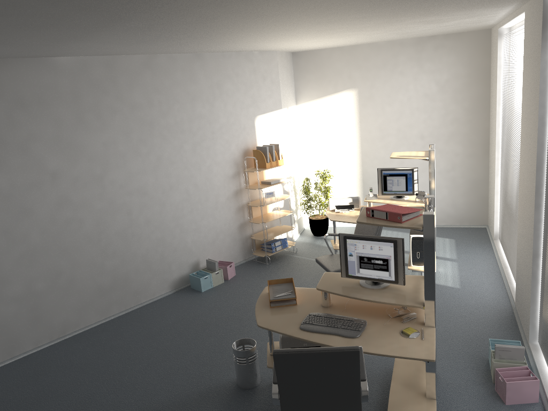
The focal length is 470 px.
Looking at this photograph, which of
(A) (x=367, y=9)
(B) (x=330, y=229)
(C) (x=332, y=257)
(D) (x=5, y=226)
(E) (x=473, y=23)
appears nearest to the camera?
(A) (x=367, y=9)

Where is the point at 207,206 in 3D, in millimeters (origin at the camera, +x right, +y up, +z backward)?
(-910, -18, -6479)

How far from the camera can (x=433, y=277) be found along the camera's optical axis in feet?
10.8

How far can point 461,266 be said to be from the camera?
20.2 ft

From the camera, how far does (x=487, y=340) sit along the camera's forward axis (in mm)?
4457

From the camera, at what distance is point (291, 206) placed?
769cm

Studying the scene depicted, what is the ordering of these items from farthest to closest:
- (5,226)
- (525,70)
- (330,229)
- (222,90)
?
(330,229) → (222,90) → (5,226) → (525,70)

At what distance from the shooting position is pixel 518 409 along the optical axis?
3532 mm

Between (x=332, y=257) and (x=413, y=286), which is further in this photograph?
(x=332, y=257)

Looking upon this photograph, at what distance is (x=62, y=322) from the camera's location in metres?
5.25

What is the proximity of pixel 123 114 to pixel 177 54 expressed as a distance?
1069mm

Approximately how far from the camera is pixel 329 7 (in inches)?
131

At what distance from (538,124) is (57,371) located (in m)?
4.87

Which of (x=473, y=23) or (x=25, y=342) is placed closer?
(x=25, y=342)

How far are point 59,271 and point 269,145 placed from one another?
321 cm

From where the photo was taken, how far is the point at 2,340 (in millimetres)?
4835

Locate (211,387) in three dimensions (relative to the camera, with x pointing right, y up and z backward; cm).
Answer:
(-55, -159, -415)

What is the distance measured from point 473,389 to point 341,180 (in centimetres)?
473

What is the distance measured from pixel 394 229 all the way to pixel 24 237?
215 inches

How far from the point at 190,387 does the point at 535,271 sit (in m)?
3.16

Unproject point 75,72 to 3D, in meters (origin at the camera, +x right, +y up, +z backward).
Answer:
(-2.11, 1.42, -5.05)

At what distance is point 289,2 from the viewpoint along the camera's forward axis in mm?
2976

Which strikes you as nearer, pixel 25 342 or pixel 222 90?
pixel 25 342
